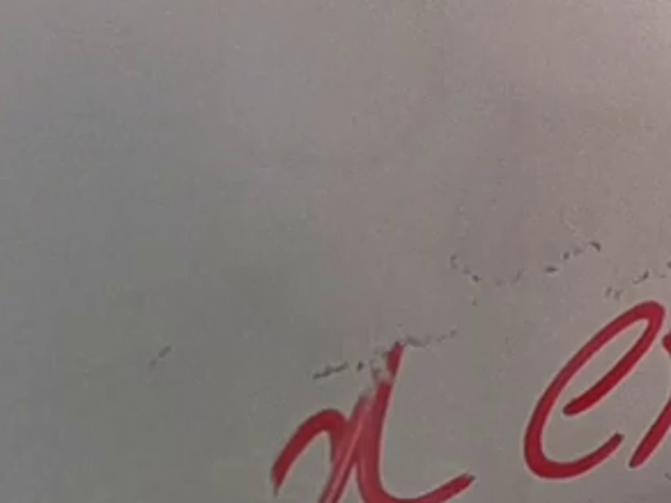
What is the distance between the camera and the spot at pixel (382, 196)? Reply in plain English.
From the lens, the spot at pixel (382, 196) is about 3.2 inches away.
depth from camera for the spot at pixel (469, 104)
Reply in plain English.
The estimated depth of the spot at pixel (469, 104) from the camera is 3.2 inches.
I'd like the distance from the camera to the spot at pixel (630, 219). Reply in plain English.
The distance from the camera to the spot at pixel (630, 219) is 3.5 inches.
